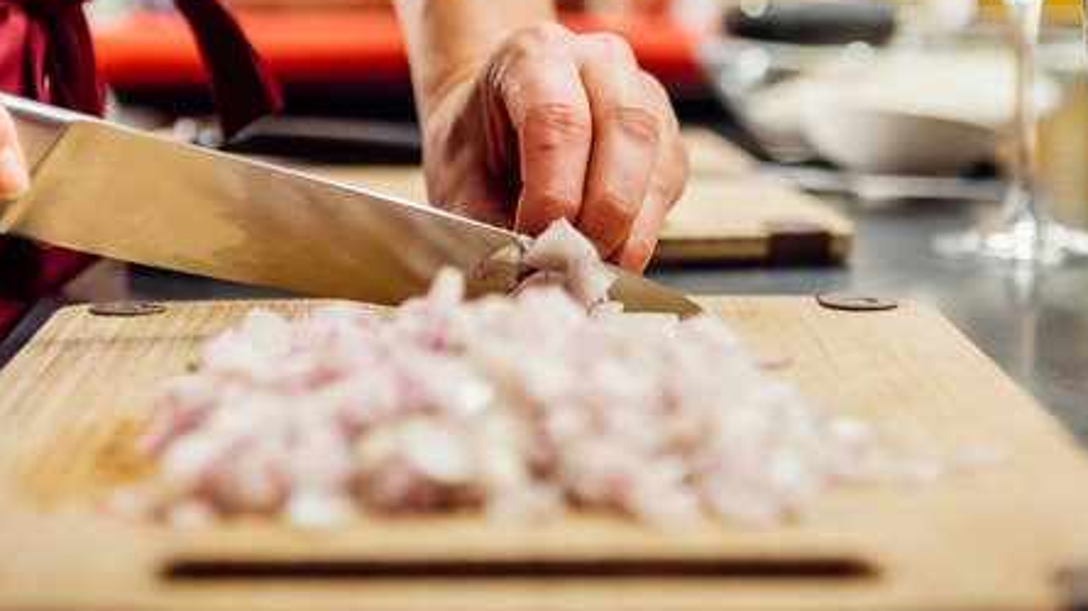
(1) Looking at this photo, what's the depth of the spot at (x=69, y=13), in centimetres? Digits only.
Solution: 87.5
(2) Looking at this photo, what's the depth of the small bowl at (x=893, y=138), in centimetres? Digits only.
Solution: 103.4
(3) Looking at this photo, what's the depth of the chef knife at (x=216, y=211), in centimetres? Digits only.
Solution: 73.9
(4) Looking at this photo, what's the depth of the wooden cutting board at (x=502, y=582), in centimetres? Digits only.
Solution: 56.5
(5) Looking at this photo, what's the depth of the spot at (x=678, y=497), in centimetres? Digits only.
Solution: 58.1
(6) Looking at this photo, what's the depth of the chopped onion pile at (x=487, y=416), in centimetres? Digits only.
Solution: 59.7
